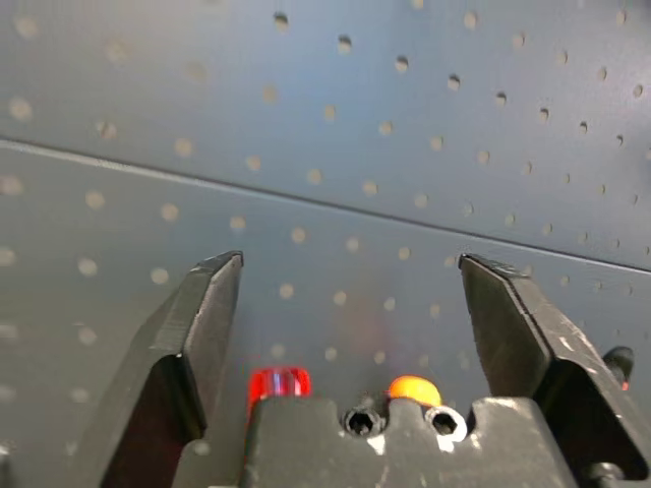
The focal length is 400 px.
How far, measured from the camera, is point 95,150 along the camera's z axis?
0.133 m

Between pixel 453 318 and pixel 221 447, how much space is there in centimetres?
12.1

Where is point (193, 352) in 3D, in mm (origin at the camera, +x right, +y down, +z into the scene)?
(-26, 22, 79)

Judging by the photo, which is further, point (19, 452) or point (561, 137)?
point (561, 137)

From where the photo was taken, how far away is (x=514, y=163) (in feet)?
0.599

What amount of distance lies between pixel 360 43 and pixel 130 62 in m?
0.082

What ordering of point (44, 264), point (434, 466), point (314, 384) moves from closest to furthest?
point (434, 466) < point (44, 264) < point (314, 384)

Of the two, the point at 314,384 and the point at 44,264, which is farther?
the point at 314,384

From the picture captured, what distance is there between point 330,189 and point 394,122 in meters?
0.038

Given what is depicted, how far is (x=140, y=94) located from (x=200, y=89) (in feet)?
0.064

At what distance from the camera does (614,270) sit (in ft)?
0.713

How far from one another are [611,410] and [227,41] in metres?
0.147

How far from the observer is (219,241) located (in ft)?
0.498

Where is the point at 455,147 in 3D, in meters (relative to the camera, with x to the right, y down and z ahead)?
(0.057, -0.041, 0.172)

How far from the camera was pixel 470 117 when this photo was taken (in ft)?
0.563

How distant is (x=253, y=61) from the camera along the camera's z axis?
142 millimetres

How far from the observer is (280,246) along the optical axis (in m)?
0.159

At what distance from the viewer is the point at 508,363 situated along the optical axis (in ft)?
0.310

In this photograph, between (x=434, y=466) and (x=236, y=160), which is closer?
(x=434, y=466)

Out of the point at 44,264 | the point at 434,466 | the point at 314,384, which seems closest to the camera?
the point at 434,466

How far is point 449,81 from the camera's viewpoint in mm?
165

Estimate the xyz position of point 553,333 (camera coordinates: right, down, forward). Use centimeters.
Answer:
(4.8, 1.9, 8.2)
